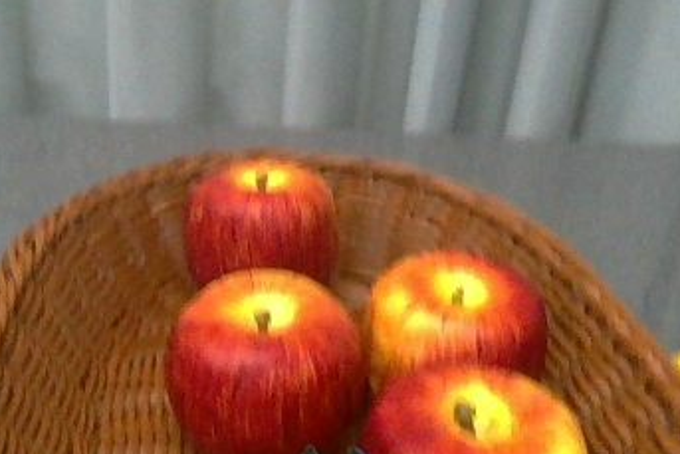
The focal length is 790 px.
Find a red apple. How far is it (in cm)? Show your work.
Pixel: (258, 213)
Edge pixels: (184, 222), (335, 220)
Size in pixels = sqrt((335 - 184)**2 + (222 - 220)**2) = 151 px
Physical size ~ 6.6 cm
Distance = focal length * physical size / size in pixels = 790 * 6.6 / 151 = 34.5 cm
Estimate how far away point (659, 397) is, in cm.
25.7
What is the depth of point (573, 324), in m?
0.306
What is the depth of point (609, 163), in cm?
60.7
